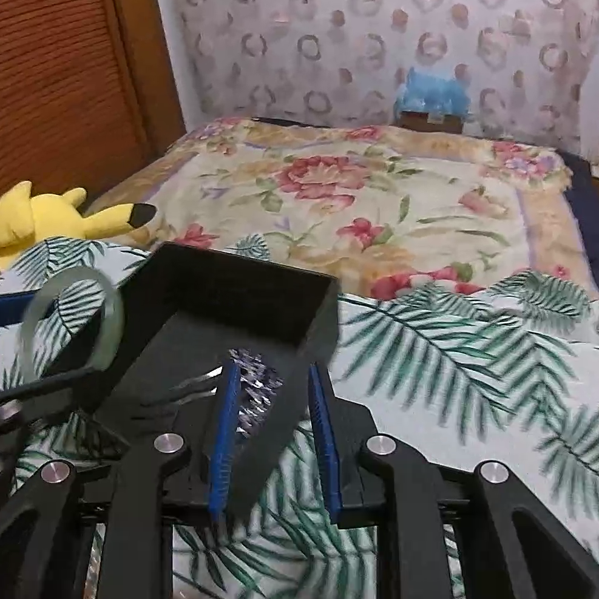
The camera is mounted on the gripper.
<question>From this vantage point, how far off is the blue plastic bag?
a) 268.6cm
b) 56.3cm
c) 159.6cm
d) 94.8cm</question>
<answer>c)</answer>
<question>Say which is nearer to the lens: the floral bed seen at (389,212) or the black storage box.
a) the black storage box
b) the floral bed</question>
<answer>a)</answer>
